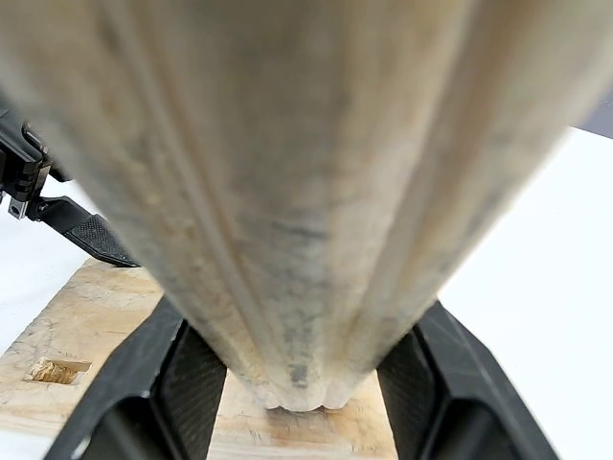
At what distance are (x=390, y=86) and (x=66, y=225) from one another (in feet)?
0.828

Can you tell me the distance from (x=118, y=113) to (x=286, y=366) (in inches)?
2.32

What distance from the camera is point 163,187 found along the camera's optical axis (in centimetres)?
4.0

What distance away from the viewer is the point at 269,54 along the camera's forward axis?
29mm

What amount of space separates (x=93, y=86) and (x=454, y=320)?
0.237 ft

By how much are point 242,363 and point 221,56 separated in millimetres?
64

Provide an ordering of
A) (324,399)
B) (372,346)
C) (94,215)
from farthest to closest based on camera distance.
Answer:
1. (94,215)
2. (324,399)
3. (372,346)

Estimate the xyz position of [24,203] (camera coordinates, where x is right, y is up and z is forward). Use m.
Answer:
(-0.178, 0.029, 0.185)

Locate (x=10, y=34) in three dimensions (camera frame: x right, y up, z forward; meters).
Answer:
(-0.030, 0.022, 0.028)

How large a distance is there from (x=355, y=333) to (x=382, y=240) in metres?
0.025

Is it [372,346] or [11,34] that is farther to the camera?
[372,346]

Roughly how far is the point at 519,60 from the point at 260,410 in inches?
4.71

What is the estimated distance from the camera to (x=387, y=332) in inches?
2.46

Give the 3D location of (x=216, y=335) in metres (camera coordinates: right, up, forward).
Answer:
(-0.019, -0.019, 0.064)

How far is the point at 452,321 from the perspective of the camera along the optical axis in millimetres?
63

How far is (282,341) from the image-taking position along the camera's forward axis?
0.062 meters

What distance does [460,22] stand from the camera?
0.029m

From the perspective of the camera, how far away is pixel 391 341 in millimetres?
65

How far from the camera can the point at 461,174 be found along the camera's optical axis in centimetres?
3.9

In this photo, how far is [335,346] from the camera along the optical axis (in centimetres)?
6.4

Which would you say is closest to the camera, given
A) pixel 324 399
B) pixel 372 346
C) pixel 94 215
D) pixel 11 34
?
pixel 11 34

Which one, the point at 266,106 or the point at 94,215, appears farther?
the point at 94,215

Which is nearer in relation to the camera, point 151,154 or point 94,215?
point 151,154
